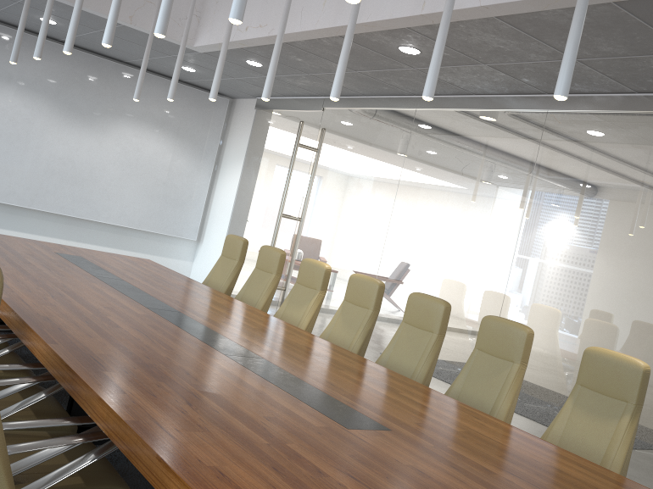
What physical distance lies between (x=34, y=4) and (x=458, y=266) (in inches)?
231

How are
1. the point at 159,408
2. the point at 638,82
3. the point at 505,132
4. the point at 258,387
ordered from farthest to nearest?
1. the point at 505,132
2. the point at 638,82
3. the point at 258,387
4. the point at 159,408

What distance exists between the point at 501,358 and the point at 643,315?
72.6 inches

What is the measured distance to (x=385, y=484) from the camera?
2.70 m

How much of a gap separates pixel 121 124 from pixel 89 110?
53 cm

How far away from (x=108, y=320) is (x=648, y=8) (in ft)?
12.5

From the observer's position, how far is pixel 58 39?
1116 cm

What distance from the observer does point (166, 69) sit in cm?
1160

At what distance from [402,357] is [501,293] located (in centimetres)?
210

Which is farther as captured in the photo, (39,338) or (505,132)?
(505,132)

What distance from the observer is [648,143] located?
6.37 m

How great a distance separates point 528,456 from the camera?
358 cm

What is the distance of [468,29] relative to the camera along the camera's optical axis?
19.2 feet

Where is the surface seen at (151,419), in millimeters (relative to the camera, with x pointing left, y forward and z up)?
(651, 2847, -650)

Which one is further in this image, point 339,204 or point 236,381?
point 339,204

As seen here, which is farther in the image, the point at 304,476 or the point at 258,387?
the point at 258,387

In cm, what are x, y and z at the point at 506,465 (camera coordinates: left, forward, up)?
(-80, 332, -98)

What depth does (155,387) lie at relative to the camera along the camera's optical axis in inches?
130

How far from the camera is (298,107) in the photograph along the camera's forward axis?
36.5ft

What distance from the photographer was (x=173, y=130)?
12354mm

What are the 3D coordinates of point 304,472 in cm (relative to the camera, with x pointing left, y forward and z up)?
(7, 264, -79)

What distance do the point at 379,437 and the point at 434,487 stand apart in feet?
1.80

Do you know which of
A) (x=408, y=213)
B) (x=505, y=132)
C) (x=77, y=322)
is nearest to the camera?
(x=77, y=322)
